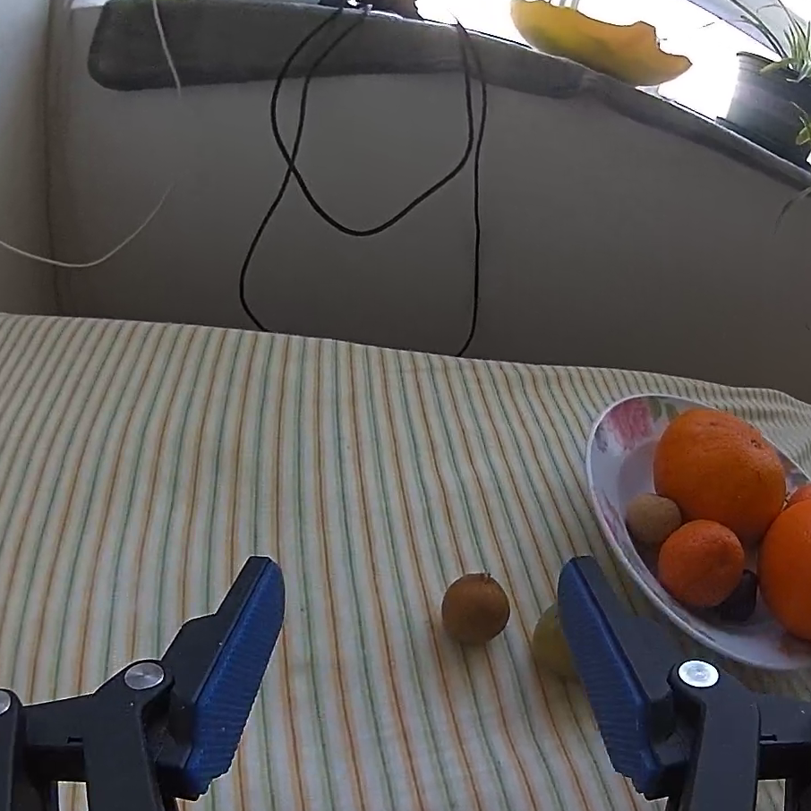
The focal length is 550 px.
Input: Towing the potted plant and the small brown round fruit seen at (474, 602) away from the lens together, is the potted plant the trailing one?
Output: no
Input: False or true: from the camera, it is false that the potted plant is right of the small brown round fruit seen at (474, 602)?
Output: false
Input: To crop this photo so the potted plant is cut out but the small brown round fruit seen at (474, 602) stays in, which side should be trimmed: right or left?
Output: right
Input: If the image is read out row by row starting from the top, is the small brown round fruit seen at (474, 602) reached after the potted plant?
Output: yes
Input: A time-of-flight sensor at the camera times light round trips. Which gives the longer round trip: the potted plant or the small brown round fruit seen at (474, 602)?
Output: the potted plant
